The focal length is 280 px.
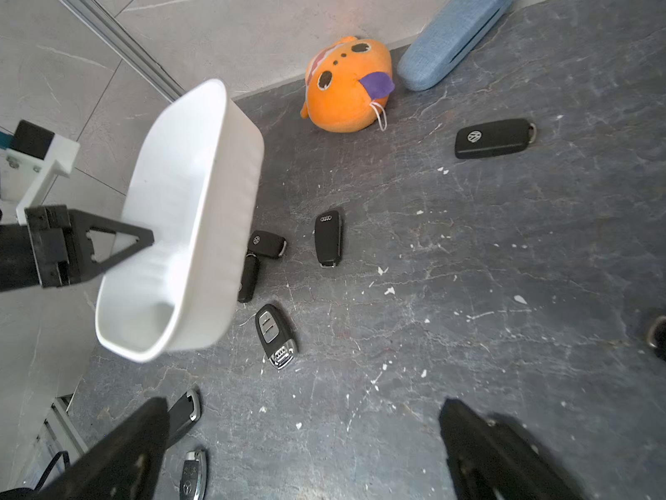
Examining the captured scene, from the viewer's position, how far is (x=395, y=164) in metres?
0.365

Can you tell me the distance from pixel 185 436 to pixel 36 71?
26.83 inches

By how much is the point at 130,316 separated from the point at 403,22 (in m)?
0.532

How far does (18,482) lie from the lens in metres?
0.507

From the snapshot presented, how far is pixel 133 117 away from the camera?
0.632 m

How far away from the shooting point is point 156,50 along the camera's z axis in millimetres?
606

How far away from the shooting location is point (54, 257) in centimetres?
22.3

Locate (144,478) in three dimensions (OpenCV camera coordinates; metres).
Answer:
(-0.055, 0.062, 0.077)

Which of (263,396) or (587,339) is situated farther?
(263,396)

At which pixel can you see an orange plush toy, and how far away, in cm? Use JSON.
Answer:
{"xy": [349, 82], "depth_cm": 33.4}

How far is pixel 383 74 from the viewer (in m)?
0.329

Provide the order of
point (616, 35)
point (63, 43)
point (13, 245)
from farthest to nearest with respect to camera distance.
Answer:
point (63, 43) > point (616, 35) > point (13, 245)

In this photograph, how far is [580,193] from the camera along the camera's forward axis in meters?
0.268

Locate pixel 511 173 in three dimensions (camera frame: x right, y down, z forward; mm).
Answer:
(177, -72, 300)

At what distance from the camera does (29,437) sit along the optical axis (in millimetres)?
529

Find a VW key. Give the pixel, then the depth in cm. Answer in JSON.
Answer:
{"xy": [491, 139], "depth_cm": 30.5}

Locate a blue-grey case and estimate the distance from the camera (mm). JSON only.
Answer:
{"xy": [450, 42], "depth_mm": 351}

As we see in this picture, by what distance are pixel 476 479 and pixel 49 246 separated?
32.4 cm

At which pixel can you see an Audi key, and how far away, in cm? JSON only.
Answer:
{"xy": [277, 336], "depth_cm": 33.5}

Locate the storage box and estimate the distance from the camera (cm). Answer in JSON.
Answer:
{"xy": [226, 207], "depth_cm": 23.3}

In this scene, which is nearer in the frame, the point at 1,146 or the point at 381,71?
the point at 1,146

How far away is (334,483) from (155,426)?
0.244 m
